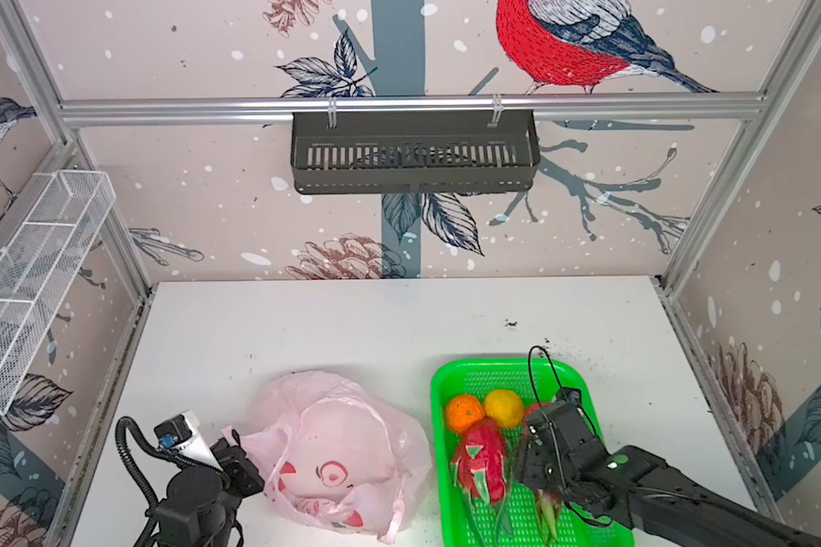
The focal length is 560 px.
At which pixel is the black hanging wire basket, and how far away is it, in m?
(494, 149), 0.974 m
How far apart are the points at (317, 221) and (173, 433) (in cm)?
64.0
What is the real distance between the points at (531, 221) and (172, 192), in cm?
74.5
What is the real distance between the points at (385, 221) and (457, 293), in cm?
22.8
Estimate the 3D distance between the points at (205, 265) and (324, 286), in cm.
27.3
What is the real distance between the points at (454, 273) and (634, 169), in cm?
42.1
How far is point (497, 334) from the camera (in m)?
1.158
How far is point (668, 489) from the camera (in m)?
0.568
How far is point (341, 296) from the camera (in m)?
1.274
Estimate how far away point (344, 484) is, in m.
0.931
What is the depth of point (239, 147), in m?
1.040
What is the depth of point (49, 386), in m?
0.960
